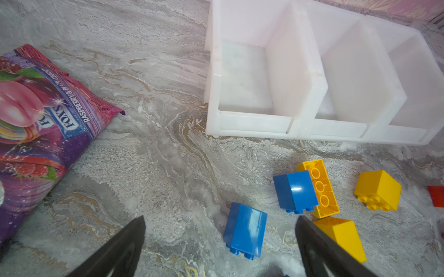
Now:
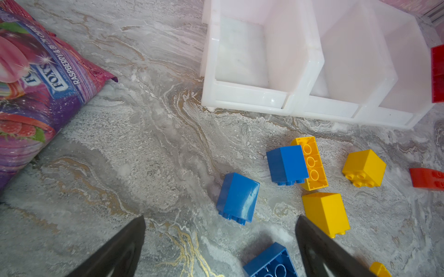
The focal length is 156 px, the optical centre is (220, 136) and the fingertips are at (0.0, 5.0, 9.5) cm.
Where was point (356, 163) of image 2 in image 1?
[368, 185]
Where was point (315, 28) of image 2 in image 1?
[316, 53]
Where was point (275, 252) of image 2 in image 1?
out of view
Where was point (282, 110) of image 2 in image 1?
[287, 134]
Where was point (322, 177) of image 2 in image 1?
[332, 202]
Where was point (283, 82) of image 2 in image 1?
[287, 105]
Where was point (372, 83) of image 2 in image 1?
[380, 103]
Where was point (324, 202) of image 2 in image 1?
[336, 231]
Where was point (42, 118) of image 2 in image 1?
[54, 157]
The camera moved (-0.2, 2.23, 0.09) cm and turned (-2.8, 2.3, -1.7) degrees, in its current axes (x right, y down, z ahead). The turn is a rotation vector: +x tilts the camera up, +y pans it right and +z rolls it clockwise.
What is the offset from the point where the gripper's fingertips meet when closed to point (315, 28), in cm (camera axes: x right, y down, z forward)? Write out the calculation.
Match in image 1: (316, 53)
Lens distortion: small, but non-square pixels can throw off triangulation
Depth by eye ≈ 18.5 cm
Right of the camera ≈ 11.3 cm
Down from the camera ≈ -12.0 cm
From the fingertips = (right, down, depth) - fingertips = (11.3, -12.0, 18.5) - (0.0, 5.0, 9.5) = (11.3, -17.0, 9.0) cm
Would the fingertips close on that exact spot? no
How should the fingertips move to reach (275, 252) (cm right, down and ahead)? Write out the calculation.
Match in image 1: out of view, so can't triangulate
Depth by eye ≈ 16.9 cm
Right of the camera ≈ 6.0 cm
Down from the camera ≈ 11.9 cm
From the fingertips = (right, down, depth) - fingertips = (6.0, 11.9, 16.9) - (0.0, 5.0, 9.5) = (6.0, 6.9, 7.4) cm
Would the fingertips close on that exact spot? no
